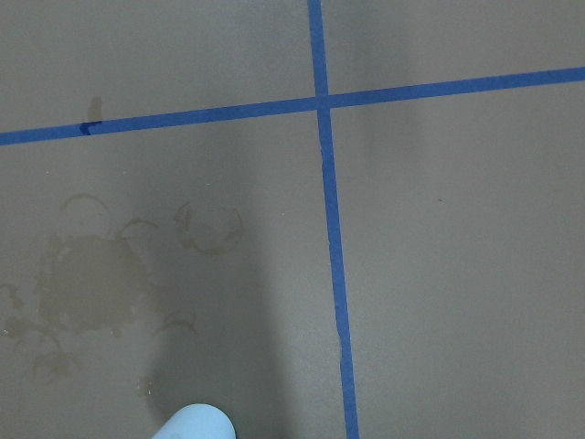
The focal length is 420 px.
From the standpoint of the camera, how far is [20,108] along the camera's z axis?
33.7cm

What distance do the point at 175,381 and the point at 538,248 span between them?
30.9 cm

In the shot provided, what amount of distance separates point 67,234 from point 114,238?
4.0 cm

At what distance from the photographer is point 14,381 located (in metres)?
0.356

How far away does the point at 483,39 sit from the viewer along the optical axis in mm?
314

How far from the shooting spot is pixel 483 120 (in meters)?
0.319

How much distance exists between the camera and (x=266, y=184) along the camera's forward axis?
0.331 metres

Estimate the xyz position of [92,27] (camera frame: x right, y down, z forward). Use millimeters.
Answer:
(-156, -149, 329)

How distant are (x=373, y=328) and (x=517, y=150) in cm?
17.6

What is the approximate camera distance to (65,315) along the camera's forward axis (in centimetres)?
34.8

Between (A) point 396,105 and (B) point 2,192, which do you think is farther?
(B) point 2,192

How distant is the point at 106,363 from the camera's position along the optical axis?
35.0cm

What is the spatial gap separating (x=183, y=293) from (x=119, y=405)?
0.367 ft

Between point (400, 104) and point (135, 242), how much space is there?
23.5cm

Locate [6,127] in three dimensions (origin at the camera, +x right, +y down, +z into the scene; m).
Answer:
(-0.231, -0.073, 0.339)

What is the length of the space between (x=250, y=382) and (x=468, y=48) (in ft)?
1.022

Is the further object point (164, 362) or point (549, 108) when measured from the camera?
point (164, 362)

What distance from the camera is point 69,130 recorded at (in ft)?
1.103

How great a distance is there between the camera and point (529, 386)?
13.14 inches

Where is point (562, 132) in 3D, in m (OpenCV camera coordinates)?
(0.203, -0.065, 0.317)

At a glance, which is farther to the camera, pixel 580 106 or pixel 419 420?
pixel 419 420
